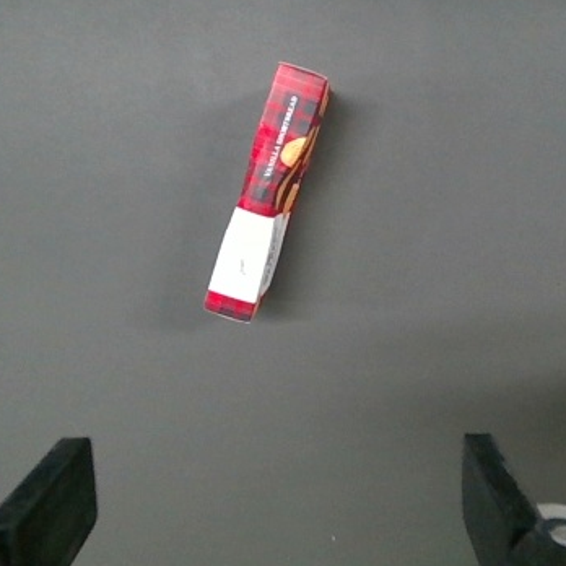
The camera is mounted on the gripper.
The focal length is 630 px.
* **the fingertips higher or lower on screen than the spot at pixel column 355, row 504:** higher
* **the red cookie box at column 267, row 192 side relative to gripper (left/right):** left
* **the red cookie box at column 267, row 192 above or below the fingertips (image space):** above
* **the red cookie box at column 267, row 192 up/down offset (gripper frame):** 2.9 cm up
